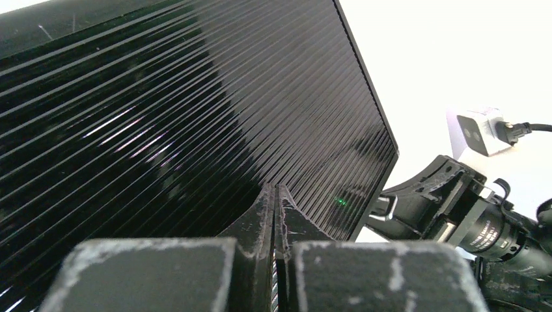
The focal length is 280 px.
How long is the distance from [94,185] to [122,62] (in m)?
0.050

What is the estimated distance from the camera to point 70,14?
0.104m

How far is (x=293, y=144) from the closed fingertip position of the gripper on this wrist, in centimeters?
3.4

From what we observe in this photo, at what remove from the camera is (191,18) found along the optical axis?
0.435ft

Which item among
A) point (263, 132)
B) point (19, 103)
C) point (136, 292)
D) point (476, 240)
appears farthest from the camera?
point (476, 240)

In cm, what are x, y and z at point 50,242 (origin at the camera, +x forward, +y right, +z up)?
(9.0, -7.4, -2.8)

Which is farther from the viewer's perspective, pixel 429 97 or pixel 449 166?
pixel 429 97

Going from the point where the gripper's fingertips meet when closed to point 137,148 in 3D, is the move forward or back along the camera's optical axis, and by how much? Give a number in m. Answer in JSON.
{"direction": "back", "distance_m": 0.033}

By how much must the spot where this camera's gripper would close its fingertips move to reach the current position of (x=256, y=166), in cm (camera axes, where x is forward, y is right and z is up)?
(0.0, -0.9, 1.3)

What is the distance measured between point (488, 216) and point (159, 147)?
294mm

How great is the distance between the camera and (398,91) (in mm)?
428

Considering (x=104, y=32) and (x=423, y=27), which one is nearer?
(x=104, y=32)

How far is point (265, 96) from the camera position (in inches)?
6.22

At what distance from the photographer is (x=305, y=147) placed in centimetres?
17.6

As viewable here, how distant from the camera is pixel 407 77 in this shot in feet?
1.483

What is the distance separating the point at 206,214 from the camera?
0.420 feet

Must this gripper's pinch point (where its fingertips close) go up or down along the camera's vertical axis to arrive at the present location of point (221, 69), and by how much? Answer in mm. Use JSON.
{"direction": "up", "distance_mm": 62}

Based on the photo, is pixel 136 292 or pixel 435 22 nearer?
pixel 136 292

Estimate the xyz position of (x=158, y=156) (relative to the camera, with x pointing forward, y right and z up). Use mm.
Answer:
(120, -51, 0)

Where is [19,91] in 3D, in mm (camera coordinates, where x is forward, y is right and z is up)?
(95, -88, 23)

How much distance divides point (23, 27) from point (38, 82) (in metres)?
0.018

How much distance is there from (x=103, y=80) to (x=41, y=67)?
0.75 inches

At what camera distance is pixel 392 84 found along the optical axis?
0.412 m

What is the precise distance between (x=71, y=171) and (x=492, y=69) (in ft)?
2.262

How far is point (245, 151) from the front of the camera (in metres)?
0.146

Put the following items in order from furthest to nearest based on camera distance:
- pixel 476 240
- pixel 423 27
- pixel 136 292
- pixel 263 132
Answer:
1. pixel 423 27
2. pixel 476 240
3. pixel 263 132
4. pixel 136 292

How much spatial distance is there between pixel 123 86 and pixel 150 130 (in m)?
0.020
